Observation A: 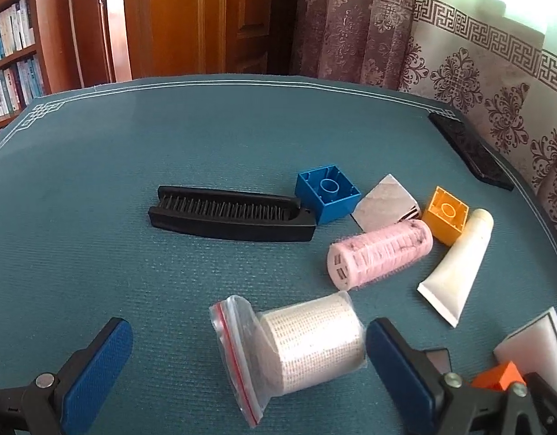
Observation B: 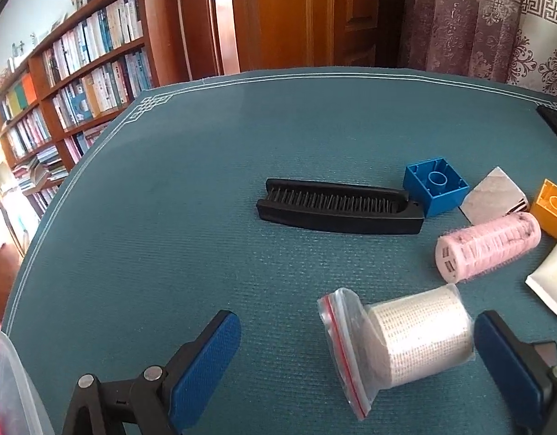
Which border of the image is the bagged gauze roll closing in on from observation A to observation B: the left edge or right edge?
right edge
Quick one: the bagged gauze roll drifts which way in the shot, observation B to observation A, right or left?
left
